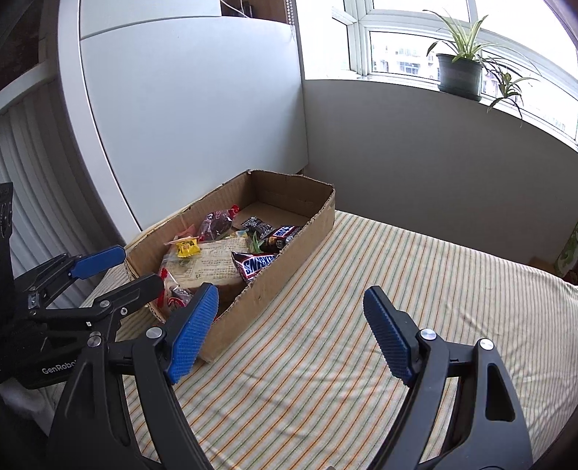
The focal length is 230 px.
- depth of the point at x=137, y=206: 32.7 cm
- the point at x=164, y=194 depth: 37.1 cm
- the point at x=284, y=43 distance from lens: 47.9 cm
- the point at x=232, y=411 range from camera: 15.0 cm
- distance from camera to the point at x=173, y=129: 34.0 cm
